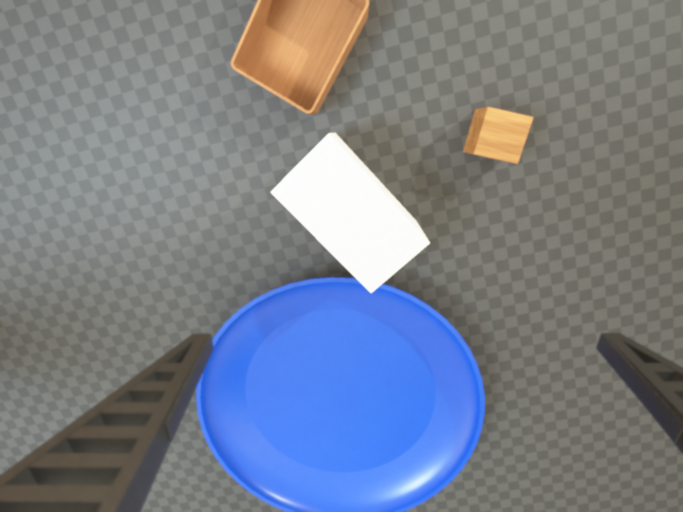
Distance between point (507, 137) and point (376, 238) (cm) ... 11.5
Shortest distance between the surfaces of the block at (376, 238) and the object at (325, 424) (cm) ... 0.6
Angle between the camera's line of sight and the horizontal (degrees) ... 73
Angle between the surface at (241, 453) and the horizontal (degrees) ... 31
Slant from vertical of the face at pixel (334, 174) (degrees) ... 90
